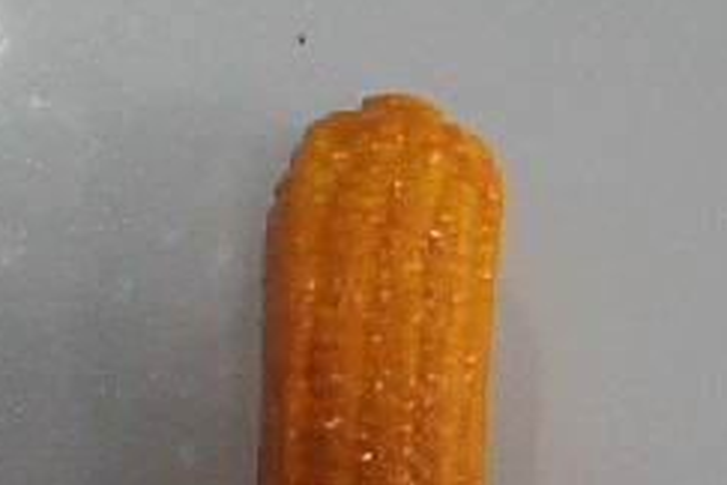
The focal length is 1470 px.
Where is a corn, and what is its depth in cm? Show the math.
Position in the image: (387, 211)
Opposite edges: (260, 465), (481, 477)
Apparent size = √((481 - 260)² + (477 - 465)²) = 221 px
Physical size ≈ 3.9 cm
Depth = focal length × physical size / apparent size = 1470 × 3.9 / 221 = 25.9 cm
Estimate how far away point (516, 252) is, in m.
0.317
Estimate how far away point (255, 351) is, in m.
0.310
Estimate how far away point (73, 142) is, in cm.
33.1
